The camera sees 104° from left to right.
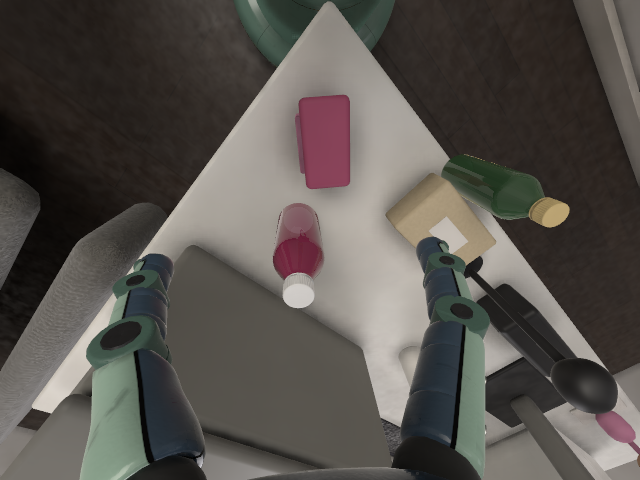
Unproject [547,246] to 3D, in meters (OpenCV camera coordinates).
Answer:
(1.257, 0.036, 1.379)

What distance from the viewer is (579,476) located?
512 mm

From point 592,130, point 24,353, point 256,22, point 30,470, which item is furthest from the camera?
point 592,130

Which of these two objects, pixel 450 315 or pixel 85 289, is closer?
pixel 450 315

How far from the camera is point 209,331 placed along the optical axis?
0.960 feet

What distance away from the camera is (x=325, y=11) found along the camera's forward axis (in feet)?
0.871

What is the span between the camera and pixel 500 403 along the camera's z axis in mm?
674

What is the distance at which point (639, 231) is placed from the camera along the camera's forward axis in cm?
137.7

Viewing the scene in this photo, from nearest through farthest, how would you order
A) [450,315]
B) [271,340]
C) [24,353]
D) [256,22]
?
1. [450,315]
2. [271,340]
3. [256,22]
4. [24,353]

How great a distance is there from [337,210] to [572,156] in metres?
1.399

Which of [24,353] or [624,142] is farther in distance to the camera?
[624,142]

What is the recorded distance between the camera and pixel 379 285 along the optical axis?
1.493 feet

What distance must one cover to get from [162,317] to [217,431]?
23.4 cm

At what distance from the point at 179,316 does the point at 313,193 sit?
228 mm

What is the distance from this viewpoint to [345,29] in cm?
27.4

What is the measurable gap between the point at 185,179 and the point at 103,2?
56.8cm

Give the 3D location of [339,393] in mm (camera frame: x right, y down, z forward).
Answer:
(30, 233, 379)

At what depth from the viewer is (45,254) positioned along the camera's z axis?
117.3cm

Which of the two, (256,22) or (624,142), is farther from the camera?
(624,142)

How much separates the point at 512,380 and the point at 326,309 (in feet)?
1.763

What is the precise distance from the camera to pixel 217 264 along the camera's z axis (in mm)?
382

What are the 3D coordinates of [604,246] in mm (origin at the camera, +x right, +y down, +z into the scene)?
(1607, 37, 1410)

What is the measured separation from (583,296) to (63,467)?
7.742ft
